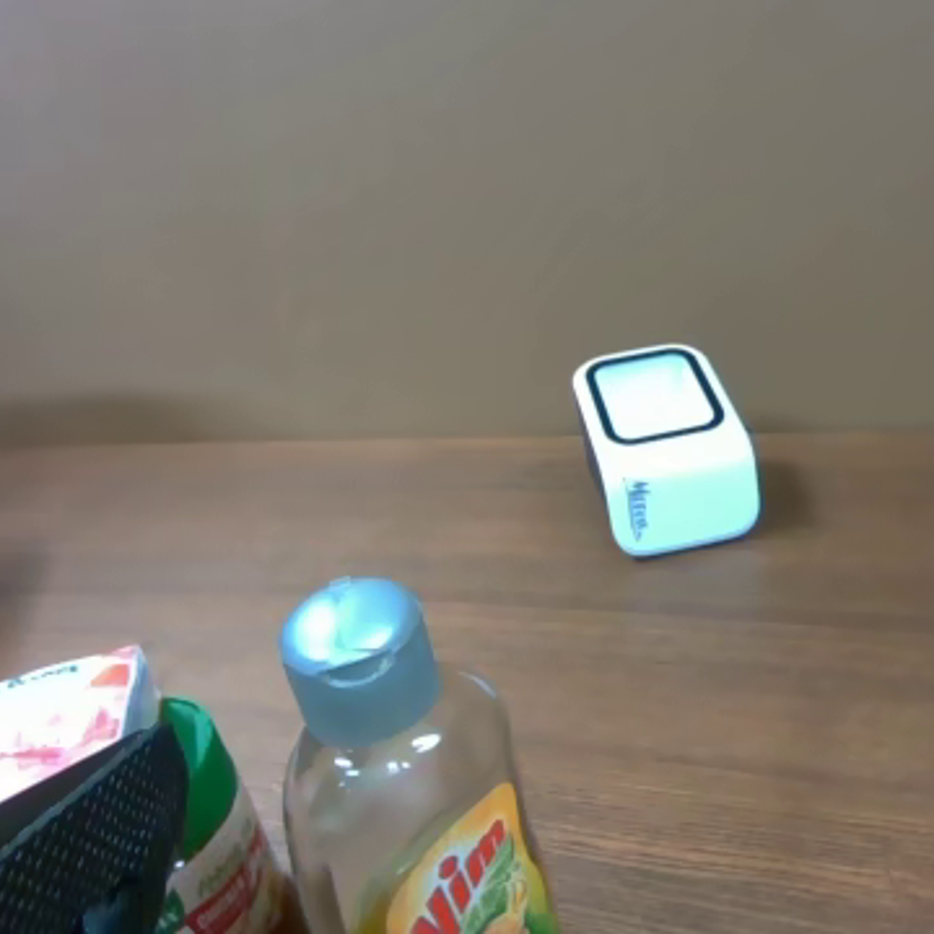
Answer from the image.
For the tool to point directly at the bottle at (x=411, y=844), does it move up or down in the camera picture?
down

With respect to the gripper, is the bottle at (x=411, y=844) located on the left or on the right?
left

